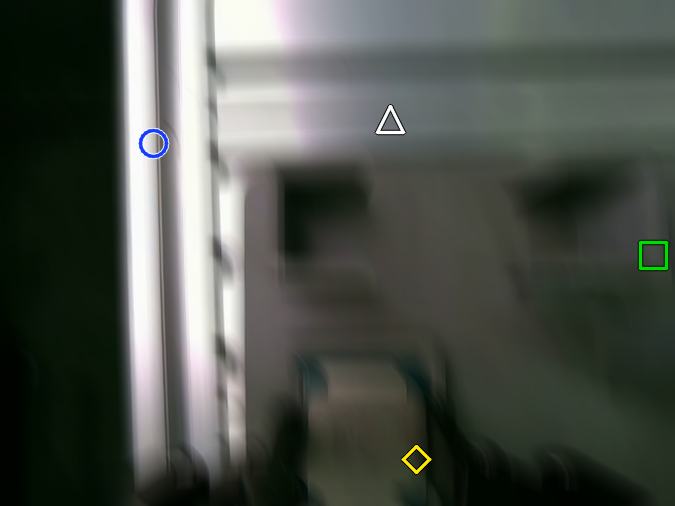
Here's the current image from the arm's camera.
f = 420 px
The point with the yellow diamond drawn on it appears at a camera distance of 14 cm.
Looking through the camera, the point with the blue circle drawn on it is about 17 cm away.
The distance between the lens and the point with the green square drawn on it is 13 cm.
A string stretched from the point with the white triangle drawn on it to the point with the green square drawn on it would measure 11 cm.
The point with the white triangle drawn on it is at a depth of 18 cm.
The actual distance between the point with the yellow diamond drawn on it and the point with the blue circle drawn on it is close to 16 cm.
